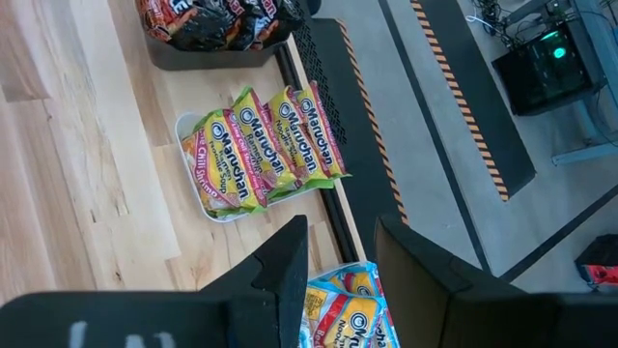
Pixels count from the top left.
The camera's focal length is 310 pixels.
In the gripper's forward direction, the gap from the tips to the packet at pixel (273, 167) measures 27.4 centimeters.
To line up with the packet at pixel (273, 167), the gripper must shift left.
